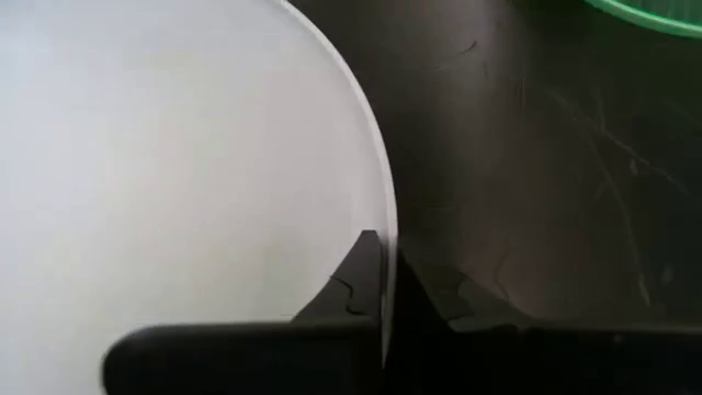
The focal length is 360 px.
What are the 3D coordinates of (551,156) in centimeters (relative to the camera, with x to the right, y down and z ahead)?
(6.5, -1.4, 11.4)

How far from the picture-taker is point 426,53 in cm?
13.1

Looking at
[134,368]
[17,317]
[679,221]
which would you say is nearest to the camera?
[134,368]

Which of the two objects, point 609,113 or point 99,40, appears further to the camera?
point 99,40

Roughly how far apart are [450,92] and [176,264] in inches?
4.54

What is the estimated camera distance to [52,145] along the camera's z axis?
14.2cm

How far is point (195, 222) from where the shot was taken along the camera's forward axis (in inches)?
5.17

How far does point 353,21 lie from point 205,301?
0.120m

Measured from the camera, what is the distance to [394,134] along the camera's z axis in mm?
122

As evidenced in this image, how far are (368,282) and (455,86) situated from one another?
0.083m

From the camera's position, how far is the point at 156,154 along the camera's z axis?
13.8cm

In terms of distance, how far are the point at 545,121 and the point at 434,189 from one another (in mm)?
44

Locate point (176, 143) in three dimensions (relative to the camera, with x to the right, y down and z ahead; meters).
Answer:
(-0.068, -0.022, 0.138)

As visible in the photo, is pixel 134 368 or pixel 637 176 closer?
pixel 134 368

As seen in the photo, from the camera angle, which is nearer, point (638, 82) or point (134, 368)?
point (134, 368)

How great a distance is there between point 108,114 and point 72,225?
0.046m

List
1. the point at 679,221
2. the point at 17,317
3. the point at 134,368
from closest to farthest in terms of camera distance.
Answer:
1. the point at 134,368
2. the point at 679,221
3. the point at 17,317

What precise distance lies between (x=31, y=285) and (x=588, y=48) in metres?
0.217

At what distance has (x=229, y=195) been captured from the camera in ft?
0.433

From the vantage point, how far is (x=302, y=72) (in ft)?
0.436

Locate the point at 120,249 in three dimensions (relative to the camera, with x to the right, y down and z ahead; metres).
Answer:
(-0.085, 0.019, 0.131)

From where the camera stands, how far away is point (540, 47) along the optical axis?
0.127 m

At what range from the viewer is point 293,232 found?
125 millimetres
